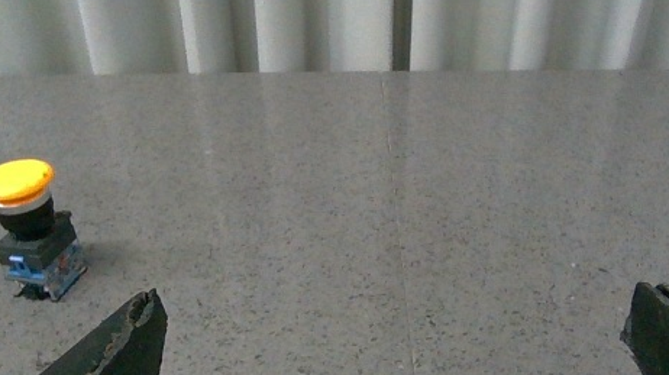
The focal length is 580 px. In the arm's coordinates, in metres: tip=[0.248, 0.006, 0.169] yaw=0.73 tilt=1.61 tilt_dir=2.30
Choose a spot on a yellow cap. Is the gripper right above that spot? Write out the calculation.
Yellow cap: at (12, 183)
Where the gripper would land: below the picture
Offset right in the picture: about -0.184 m
Offset up in the picture: about 0.194 m
Picture right, in the arm's axes = (cos(yaw), sin(yaw)) = (cos(0.73), sin(0.73)) = (0.745, 0.667)
Picture up, in the arm's axes = (-sin(yaw), cos(yaw)) = (-0.667, 0.745)
Move = offset right * picture right + offset up * picture up = -0.184 * (0.745, 0.667) + 0.194 * (-0.667, 0.745) = (-0.266, 0.022) m
New position = tip + move = (0.248, 0.006) + (-0.266, 0.022) = (-0.018, 0.028) m
Distance to move = sqrt((-0.266)^2 + 0.022^2) = 0.267 m
Lined up (within 0.02 m)? 0.267 >= 0.02, so no
